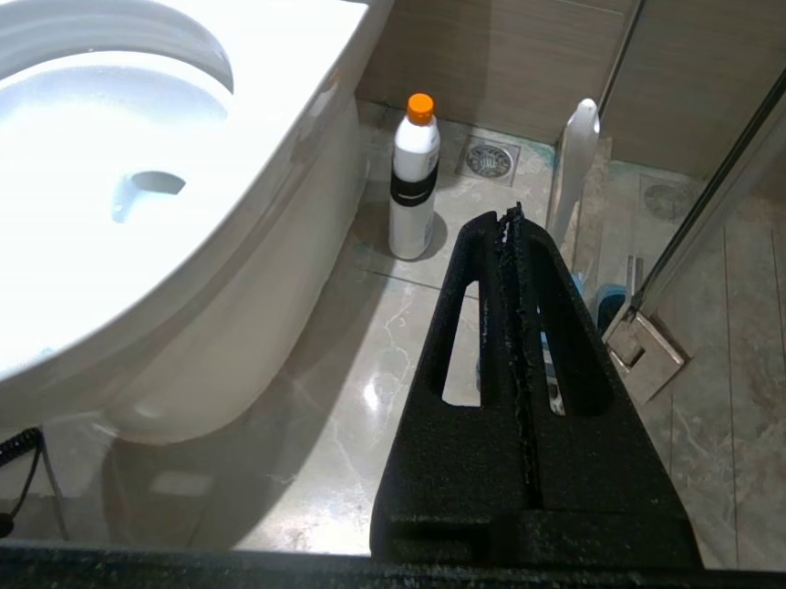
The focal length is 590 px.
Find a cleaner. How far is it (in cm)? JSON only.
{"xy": [415, 177], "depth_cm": 76.9}
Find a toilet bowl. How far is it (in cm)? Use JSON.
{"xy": [31, 196], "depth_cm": 57.7}
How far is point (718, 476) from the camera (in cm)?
73.0
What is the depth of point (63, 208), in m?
0.60
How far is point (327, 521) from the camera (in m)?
0.68
